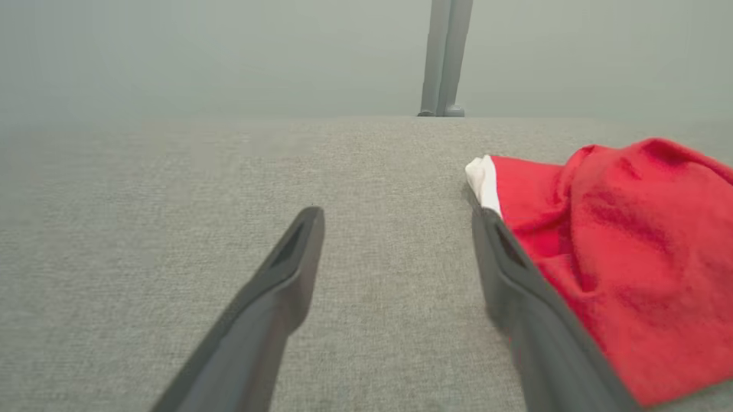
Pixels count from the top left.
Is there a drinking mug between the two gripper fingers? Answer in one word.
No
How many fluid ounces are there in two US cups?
There are 16 US fluid ounces in two US cups.
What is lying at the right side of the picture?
A crumpled red cloth
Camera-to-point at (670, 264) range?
Looking through the camera, the point at (670, 264) is about 0.147 metres away.
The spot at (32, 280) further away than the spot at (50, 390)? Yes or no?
Yes.
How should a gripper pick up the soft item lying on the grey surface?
Pinch a raised fold of the fabric and lift it gently so it doesn't slip or drag.
